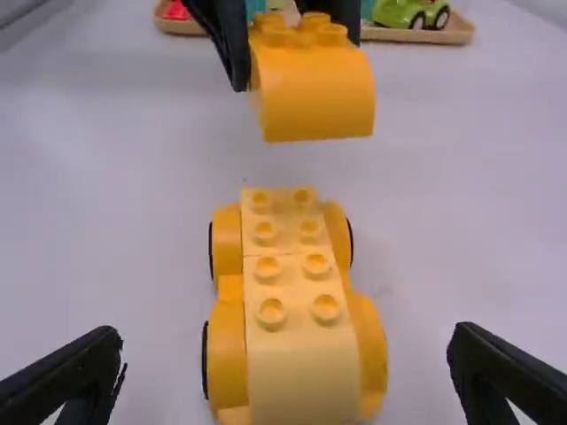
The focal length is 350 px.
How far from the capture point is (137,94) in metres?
0.281

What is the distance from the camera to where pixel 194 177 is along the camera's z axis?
0.209 m

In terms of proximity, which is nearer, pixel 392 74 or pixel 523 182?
pixel 523 182

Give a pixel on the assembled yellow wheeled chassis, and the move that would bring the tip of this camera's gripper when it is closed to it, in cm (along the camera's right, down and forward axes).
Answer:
(297, 328), offset (0.3, -0.3, 0.5)

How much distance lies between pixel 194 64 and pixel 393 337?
0.300m

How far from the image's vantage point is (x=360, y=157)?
0.761 ft

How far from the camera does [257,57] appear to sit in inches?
3.69

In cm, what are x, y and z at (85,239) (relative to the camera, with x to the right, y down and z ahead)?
(-9.8, 1.1, 17.0)

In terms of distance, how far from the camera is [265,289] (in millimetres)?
108

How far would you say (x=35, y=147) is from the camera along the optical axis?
0.731 ft

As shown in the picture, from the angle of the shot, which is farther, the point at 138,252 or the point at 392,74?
the point at 392,74

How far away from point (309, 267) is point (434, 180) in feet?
0.466

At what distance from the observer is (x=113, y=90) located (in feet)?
0.928

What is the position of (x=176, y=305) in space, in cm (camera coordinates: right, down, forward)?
(-4.6, 3.8, 14.7)

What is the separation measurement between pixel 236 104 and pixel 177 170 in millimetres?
92

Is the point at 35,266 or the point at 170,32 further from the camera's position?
the point at 170,32

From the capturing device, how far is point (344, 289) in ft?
0.365
